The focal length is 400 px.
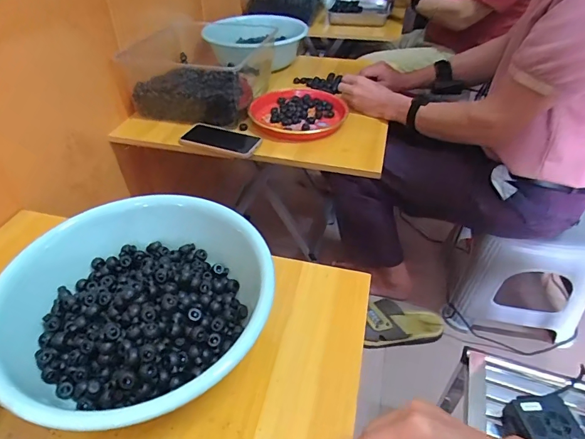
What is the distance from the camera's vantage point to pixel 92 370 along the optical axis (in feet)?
1.351

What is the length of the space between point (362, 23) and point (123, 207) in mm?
1201

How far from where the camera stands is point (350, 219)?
1018mm

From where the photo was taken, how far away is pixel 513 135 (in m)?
0.732

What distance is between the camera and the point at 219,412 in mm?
418

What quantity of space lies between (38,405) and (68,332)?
0.134 metres

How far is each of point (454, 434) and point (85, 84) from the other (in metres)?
0.877

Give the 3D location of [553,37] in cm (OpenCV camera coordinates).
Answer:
(37.6, -26.5, 61.0)

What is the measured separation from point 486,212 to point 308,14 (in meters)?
0.966

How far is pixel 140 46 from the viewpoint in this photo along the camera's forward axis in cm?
102.3

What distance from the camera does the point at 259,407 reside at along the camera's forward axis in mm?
429

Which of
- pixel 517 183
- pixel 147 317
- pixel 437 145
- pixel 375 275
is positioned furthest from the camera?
pixel 375 275

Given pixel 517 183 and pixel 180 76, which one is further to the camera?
pixel 180 76

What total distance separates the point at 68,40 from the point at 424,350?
3.528 feet

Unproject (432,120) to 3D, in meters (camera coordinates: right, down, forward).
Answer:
(0.274, -0.197, 0.812)

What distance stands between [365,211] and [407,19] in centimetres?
82.1

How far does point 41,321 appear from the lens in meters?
0.445

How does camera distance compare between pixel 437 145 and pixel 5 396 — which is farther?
pixel 437 145

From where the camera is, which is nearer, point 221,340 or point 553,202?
point 221,340

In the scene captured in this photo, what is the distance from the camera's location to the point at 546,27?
2.020 ft

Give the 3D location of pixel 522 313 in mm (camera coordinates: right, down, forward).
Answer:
(545, 224, 997)

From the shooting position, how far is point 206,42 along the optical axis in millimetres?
1048

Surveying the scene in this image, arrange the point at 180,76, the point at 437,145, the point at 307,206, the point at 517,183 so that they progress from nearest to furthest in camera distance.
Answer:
the point at 517,183
the point at 437,145
the point at 180,76
the point at 307,206
